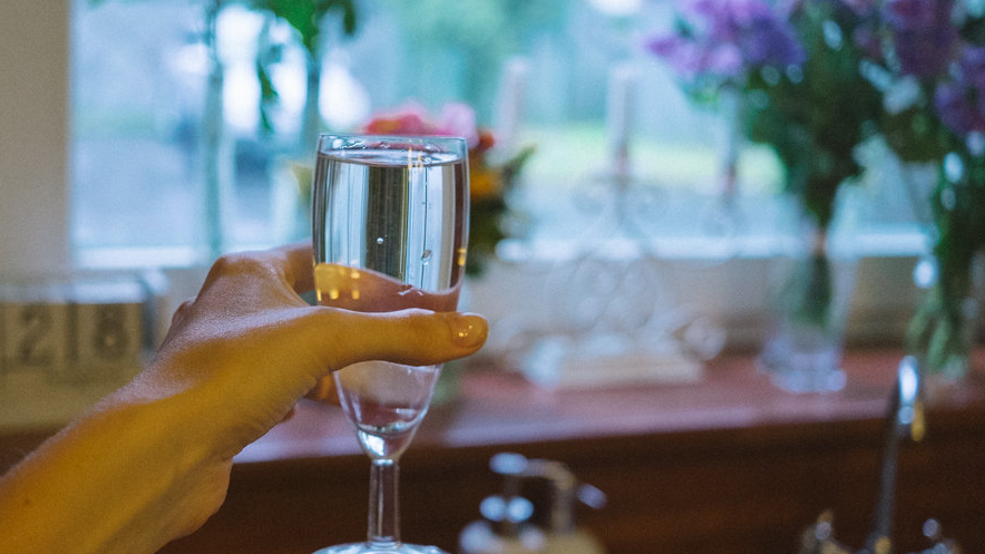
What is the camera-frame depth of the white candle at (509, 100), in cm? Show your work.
Edges: (518, 56), (502, 156)
True span across the view ≈ 14.3 cm
Apparent span = √((518 - 502)² + (156 - 56)²) = 101 px
Focal length ≈ 1130 px
Distance from the camera = focal length · true span / apparent span = 1130 · 14.3 / 101 = 160.0 cm
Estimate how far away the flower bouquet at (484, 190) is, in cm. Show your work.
Edges: (373, 115), (486, 269)
True span across the view ≈ 23.7 cm
Apparent span = √((486 - 373)² + (269 - 115)²) = 191 px
Distance from the camera = focal length · true span / apparent span = 1130 · 23.7 / 191 = 140.2 cm
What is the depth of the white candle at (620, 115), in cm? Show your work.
Edges: (622, 63), (619, 179)
True span across the view ≈ 16.9 cm
Apparent span = √((622 - 619)² + (179 - 63)²) = 116 px
Distance from the camera = focal length · true span / apparent span = 1130 · 16.9 / 116 = 164.6 cm
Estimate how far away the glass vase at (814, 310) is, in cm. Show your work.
Edges: (838, 204), (822, 394)
True span across the view ≈ 28.2 cm
Apparent span = √((838 - 822)² + (394 - 204)²) = 191 px
Distance from the camera = focal length · true span / apparent span = 1130 · 28.2 / 191 = 166.8 cm
